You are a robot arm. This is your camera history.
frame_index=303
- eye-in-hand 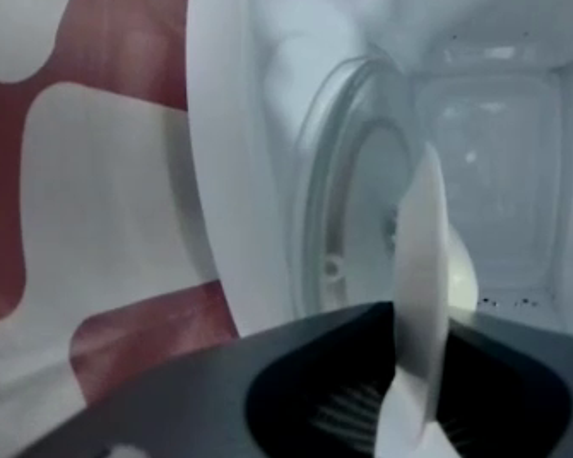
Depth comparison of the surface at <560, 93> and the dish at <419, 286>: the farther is the surface at <560, 93>.
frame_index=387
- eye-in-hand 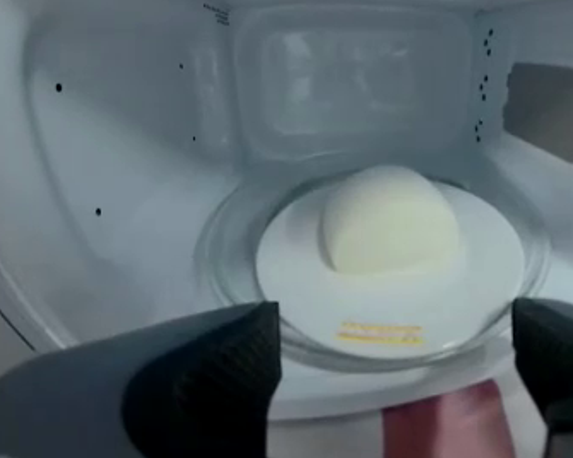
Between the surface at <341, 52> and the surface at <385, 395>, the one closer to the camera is the surface at <385, 395>.
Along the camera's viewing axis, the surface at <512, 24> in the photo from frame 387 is 126 millimeters out.
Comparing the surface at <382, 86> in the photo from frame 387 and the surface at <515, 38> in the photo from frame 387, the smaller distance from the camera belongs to the surface at <515, 38> in the photo from frame 387.
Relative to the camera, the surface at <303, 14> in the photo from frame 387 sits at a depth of 222 millimeters.
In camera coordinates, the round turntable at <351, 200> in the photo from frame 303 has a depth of 130 millimeters.
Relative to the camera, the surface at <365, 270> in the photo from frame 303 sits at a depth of 149 millimeters.
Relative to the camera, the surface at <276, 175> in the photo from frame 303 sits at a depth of 96 millimeters.
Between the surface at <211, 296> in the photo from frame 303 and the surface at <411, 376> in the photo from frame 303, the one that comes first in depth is the surface at <411, 376> in the photo from frame 303.
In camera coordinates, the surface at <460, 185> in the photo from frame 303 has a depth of 253 millimeters.
